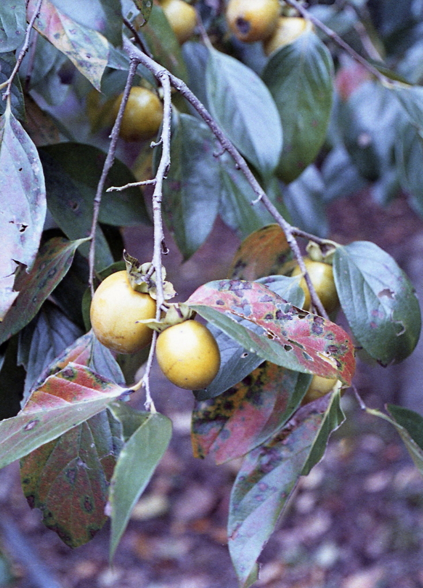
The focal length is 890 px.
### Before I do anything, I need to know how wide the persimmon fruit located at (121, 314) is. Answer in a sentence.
In reality, the persimmon fruit located at (121, 314) is 42 millimetres wide.

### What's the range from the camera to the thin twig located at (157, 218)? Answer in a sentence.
The thin twig located at (157, 218) is at a depth of 444 millimetres.

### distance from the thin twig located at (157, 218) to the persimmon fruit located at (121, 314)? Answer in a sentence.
A straight line from the thin twig located at (157, 218) to the persimmon fruit located at (121, 314) would be 52 millimetres long.

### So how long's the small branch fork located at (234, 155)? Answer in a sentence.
The estimated length of the small branch fork located at (234, 155) is 201 millimetres.

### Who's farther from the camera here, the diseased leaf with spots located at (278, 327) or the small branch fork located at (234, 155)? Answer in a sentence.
Between the small branch fork located at (234, 155) and the diseased leaf with spots located at (278, 327), the one that lies farther from the camera is the small branch fork.

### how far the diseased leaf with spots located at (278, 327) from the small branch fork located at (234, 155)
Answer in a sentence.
As the crow flies, the diseased leaf with spots located at (278, 327) to the small branch fork located at (234, 155) is 123 millimetres.

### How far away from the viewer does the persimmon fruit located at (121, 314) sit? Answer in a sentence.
Judging by eye, the persimmon fruit located at (121, 314) is 452 millimetres from the camera.

